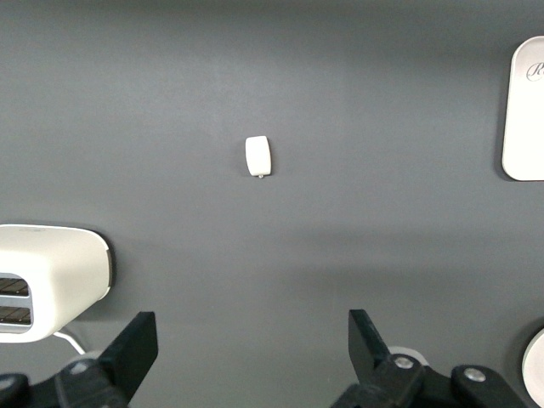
Input: the depth at the spot at (70, 258)? Write numbers in words.
Output: Forty-nine centimetres.
Input: What's the length of the vector from the spot at (473, 36) to the bun located at (258, 157)? Write numbers in words.
Output: Thirty-nine centimetres.
Input: Depth reading at the bun located at (258, 157)? Write numbers in words.
Output: Fifty-three centimetres.
Input: Which is nearer to the camera, would you say: the spot at (433, 372) or the spot at (511, 178)?
Output: The spot at (433, 372).
Input: Find the depth of the spot at (65, 15). Write numbers in words.
Output: Fifty-three centimetres.
